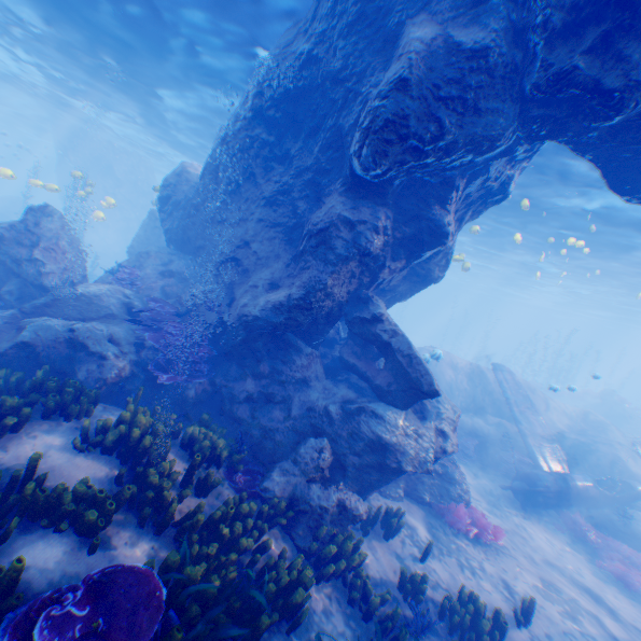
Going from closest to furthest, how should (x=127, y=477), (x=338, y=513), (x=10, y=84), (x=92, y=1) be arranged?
(x=127, y=477)
(x=338, y=513)
(x=92, y=1)
(x=10, y=84)

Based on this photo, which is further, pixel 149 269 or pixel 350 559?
pixel 149 269

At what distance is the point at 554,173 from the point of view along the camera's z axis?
15063 mm

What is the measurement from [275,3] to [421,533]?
50.6ft

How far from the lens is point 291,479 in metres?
7.24

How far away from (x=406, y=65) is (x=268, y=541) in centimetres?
888

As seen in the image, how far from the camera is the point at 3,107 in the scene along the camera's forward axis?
123 ft

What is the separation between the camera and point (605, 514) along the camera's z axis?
47.1ft

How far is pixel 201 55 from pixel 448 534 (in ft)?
63.6

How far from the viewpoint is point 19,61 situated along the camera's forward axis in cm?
2165

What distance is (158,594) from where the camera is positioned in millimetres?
3507

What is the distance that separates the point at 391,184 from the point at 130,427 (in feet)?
25.4

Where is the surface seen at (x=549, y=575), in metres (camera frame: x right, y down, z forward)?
(6.33, 7.06, 9.59)

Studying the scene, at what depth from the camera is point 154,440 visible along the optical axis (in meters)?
6.29

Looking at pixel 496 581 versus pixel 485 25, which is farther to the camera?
pixel 496 581

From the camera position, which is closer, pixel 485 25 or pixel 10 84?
pixel 485 25

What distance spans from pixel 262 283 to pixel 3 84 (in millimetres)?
35903

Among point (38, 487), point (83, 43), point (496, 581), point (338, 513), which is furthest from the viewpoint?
point (83, 43)

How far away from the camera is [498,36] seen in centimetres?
649

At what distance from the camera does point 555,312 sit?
7232 cm

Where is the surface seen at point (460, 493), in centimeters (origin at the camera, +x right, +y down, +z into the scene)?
(427, 530, 1056)

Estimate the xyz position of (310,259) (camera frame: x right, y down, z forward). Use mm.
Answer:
(-259, -1578, 8906)

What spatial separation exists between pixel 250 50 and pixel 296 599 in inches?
641
